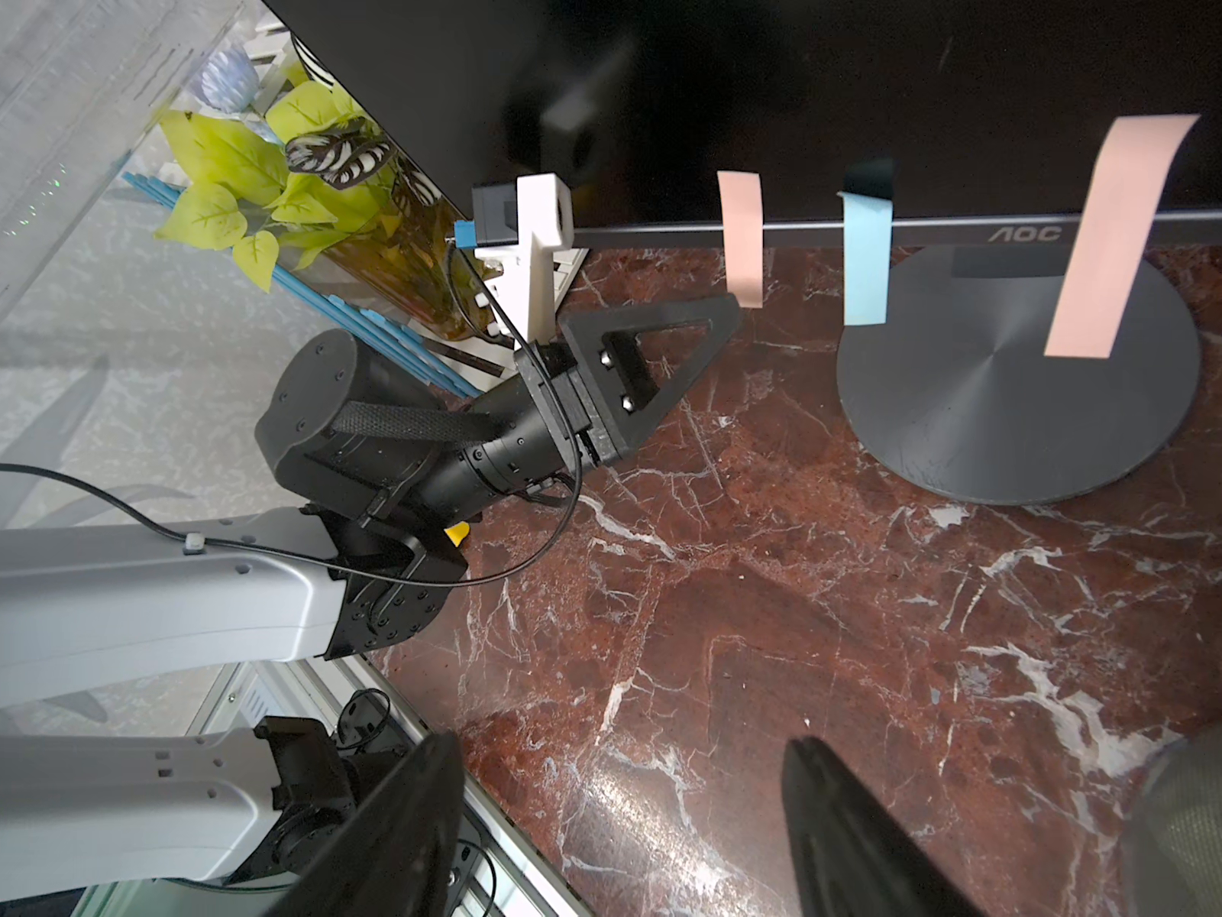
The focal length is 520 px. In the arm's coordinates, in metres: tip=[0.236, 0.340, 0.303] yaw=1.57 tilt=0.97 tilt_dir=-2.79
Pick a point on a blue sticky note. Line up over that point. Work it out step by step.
Blue sticky note: pixel (866, 212)
Spot straight below the gripper: (826, 725)
Gap right in the picture ≈ 0.070 m
Gap up in the picture ≈ 0.193 m
Picture right, in the arm's axes = (cos(yaw), sin(yaw)) = (cos(1.57), sin(1.57)) = (0.001, 1.000)
Picture up, in the arm's axes = (-sin(yaw), cos(yaw)) = (-1.000, 0.001)
Move = gap right × picture right + gap up × picture up = 0.070 × (0.001, 1.000) + 0.193 × (-1.000, 0.001) = (-0.193, 0.070) m
Goal = tip + move = (0.236, 0.340) + (-0.193, 0.070) = (0.043, 0.410) m
Length of the move = √((-0.193)² + 0.070²) = 0.205 m
Lined up before moving (within 0.02 m)? 0.205 ≥ 0.02, so no
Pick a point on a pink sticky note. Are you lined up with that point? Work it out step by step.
Pink sticky note: pixel (1141, 141)
Spot straight below the gripper: (826, 725)
Gap right in the picture ≈ 0.146 m
Gap up in the picture ≈ 0.162 m
Picture right, in the arm's axes = (cos(yaw), sin(yaw)) = (cos(1.57), sin(1.57)) = (0.001, 1.000)
Picture up, in the arm's axes = (-sin(yaw), cos(yaw)) = (-1.000, 0.001)
Move = gap right × picture right + gap up × picture up = 0.146 × (0.001, 1.000) + 0.162 × (-1.000, 0.001) = (-0.162, 0.146) m
Goal = tip + move = (0.236, 0.340) + (-0.162, 0.146) = (0.074, 0.486) m
Length of the move = √((-0.162)² + 0.146²) = 0.218 m
Lined up (within 0.02 m)? 0.218 ≥ 0.02, so no
